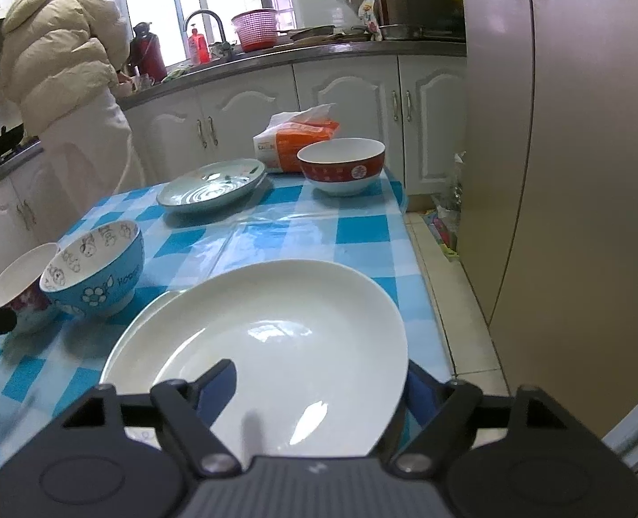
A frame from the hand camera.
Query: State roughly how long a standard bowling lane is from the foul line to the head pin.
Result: A standard bowling lane is about 18.3 metres (60 feet) from the foul line to the head pin.
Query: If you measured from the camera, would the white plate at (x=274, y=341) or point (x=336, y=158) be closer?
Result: The white plate at (x=274, y=341)
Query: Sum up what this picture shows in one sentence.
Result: It shows a gripper's view of a kitchen table set with plates and bowls, with a person standing near the counter.
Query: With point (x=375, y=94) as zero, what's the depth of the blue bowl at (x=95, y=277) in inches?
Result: -36 inches
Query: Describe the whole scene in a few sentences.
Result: A gripper reaches towards a big white plate on a table with a blue and white cloth, where several bowls, a greenish dish and an orange and white packet also sit. Behind the table, white cabinets run under a dark counter with a sink tap and a pink basket. A person in a pale padded jacket stands at the left.
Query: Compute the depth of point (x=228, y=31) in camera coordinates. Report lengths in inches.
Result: 55 inches
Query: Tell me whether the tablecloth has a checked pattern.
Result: Yes, it's checked.
